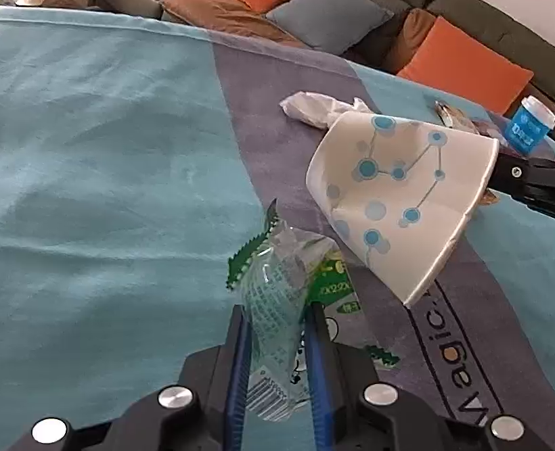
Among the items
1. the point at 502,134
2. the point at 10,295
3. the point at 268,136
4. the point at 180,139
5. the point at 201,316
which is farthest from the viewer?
the point at 502,134

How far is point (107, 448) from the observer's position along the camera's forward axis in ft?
0.21

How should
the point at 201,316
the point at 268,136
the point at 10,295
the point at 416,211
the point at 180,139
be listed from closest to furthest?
the point at 10,295 → the point at 201,316 → the point at 416,211 → the point at 180,139 → the point at 268,136

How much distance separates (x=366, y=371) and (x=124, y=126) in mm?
193

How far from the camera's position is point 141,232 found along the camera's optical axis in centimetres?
17.6

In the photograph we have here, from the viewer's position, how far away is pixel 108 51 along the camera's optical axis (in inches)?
10.66

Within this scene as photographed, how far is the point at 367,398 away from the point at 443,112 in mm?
464

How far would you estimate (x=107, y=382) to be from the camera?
4.93 inches

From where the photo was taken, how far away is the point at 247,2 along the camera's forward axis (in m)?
1.63

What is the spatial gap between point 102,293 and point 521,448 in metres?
0.14

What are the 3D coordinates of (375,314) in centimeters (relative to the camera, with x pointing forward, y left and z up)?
(21.0, -5.1, -4.6)

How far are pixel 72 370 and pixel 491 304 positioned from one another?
10.03 inches

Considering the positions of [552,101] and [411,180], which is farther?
[552,101]

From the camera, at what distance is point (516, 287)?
283mm

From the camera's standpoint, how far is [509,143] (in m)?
0.53

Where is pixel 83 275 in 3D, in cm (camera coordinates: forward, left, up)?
(14.8, 7.5, -2.0)

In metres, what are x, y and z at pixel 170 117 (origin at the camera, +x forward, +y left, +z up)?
(0.244, 0.066, 0.066)

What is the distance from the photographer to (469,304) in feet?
0.82

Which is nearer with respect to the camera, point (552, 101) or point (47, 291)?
point (47, 291)

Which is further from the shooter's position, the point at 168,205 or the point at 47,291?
the point at 168,205

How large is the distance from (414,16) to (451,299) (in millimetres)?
1536

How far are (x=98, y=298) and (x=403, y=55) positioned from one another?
5.194 feet

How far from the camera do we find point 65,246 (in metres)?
0.15
